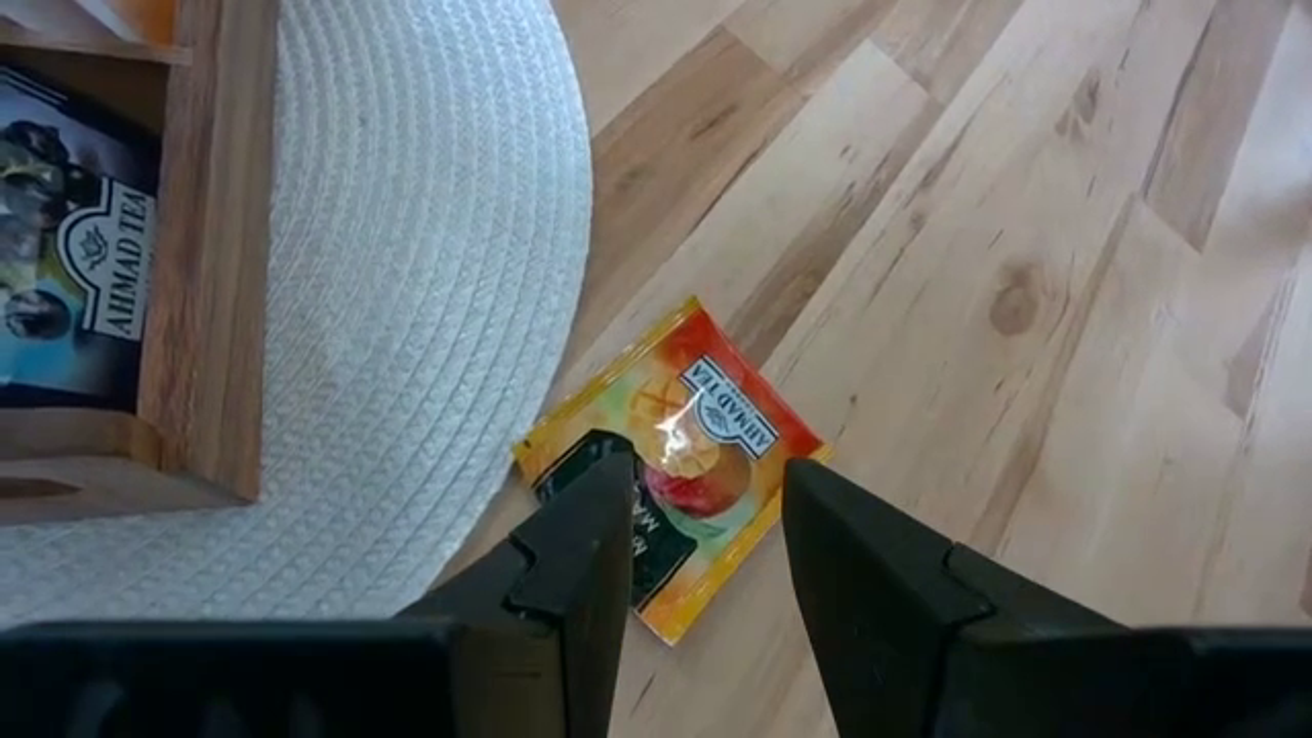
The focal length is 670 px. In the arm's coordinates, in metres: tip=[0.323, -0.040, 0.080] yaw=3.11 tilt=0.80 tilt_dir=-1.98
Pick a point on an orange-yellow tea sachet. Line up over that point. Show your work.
Orange-yellow tea sachet: at (687, 439)
Spot straight below the gripper: (598, 546)
Error right in the picture ≈ 0.025 m
Error up in the picture ≈ 0.031 m
Picture right, in the arm's axes = (cos(yaw), sin(yaw)) = (cos(3.11), sin(3.11)) = (-1.000, 0.032)
Picture up, in the arm's axes = (-sin(yaw), cos(yaw)) = (-0.032, -1.000)
Move = error right × picture right + error up × picture up = 0.025 × (-1.000, 0.032) + 0.031 × (-0.032, -1.000) = (-0.026, -0.030) m
New position = tip + move = (0.323, -0.040) + (-0.026, -0.030) = (0.297, -0.070) m
Length of the move = √((-0.026)² + (-0.030)²) = 0.040 m
Lined up before the move (within 0.02 m)? 0.040 ≥ 0.02, so no
